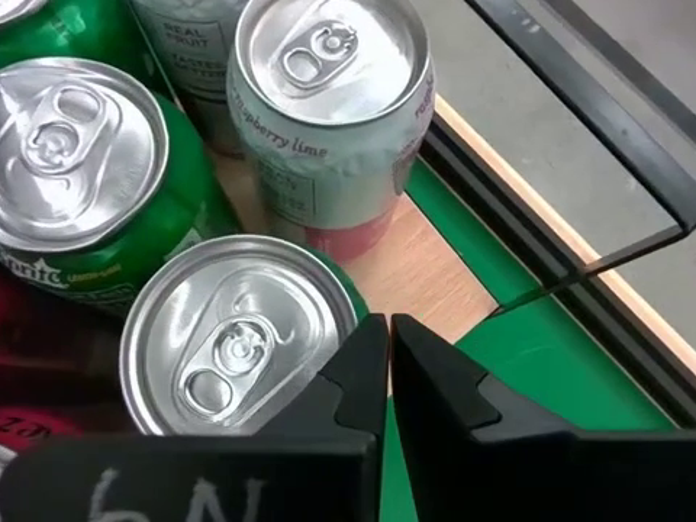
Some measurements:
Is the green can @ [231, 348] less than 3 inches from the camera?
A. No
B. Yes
A

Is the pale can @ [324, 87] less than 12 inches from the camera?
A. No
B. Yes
B

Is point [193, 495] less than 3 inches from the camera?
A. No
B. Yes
B

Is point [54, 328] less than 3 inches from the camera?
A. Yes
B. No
B

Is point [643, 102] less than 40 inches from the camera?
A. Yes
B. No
B

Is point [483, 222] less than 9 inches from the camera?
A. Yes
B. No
B

